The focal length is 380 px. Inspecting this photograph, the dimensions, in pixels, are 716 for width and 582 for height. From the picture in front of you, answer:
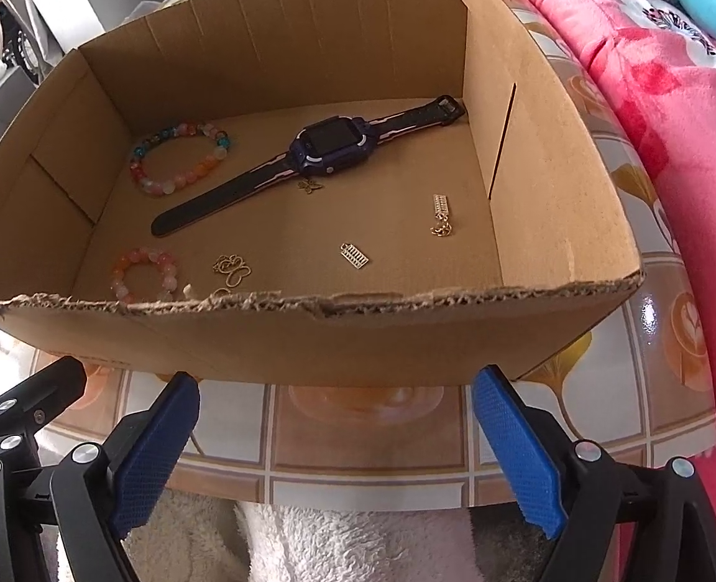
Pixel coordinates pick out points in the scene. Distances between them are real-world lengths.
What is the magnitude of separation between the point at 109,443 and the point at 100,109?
295 mm

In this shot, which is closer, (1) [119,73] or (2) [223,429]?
(2) [223,429]

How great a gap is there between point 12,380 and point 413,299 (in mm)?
307

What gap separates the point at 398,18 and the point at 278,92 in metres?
0.109

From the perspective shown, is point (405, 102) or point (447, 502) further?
point (405, 102)

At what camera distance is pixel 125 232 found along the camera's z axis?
242 mm

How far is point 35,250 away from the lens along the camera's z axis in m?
0.186

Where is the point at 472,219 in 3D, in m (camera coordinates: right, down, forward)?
(0.068, -0.041, 0.217)

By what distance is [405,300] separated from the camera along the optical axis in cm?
8.3

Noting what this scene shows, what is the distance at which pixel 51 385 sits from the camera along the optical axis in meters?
0.105

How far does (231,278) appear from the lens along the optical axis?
0.713ft

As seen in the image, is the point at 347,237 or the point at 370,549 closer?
the point at 370,549

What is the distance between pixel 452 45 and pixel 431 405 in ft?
0.757

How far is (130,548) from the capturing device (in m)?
0.169

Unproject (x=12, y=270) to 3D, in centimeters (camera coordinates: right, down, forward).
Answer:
(-21.5, -1.0, 16.6)

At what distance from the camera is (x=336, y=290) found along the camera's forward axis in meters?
0.208

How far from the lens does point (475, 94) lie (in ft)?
0.727

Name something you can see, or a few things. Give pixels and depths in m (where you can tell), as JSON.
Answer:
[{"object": "black smartwatch", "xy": [313, 161], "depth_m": 0.229}, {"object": "table", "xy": [375, 454], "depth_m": 0.169}, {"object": "multicoloured bead bracelet", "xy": [179, 161]}, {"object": "open cardboard box", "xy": [313, 345], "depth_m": 0.111}, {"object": "gold butterfly pendant", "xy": [230, 265], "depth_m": 0.221}, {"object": "orange-pink bead bracelet", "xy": [146, 275]}]
